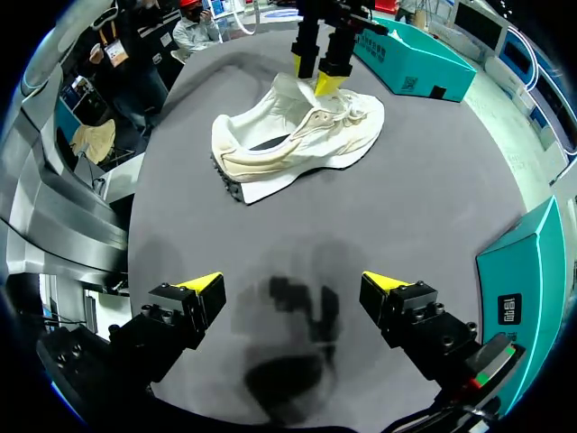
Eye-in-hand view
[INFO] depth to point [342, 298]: 21.7 centimeters
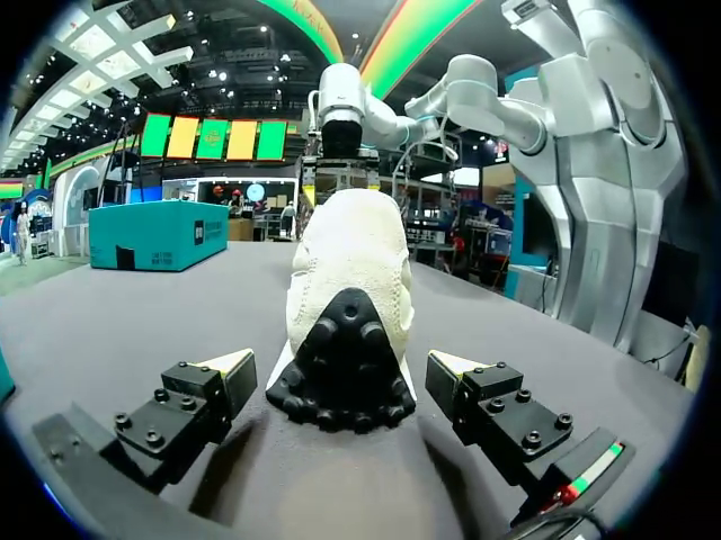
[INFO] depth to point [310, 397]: 10.9 centimeters
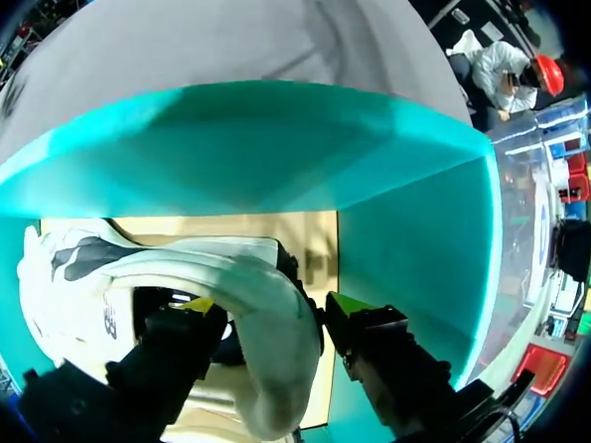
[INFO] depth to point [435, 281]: 6.8 centimeters
